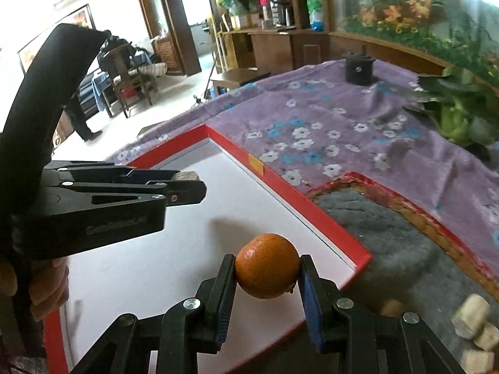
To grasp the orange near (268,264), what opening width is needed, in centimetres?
3.3 centimetres
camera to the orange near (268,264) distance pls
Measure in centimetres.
10.1 centimetres
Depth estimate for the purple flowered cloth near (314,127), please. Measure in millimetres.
288 millimetres
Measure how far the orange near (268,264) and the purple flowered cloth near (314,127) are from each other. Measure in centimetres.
24.0 centimetres
